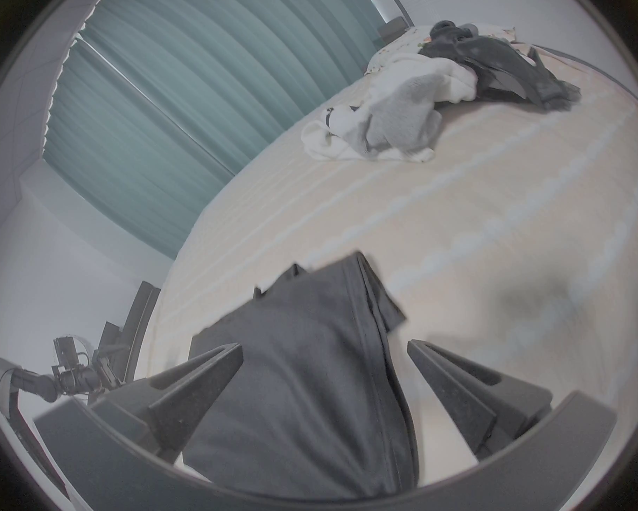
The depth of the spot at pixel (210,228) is 27.2 inches.
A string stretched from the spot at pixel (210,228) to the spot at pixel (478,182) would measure 32.6 inches.
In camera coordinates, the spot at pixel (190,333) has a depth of 12.8 inches.
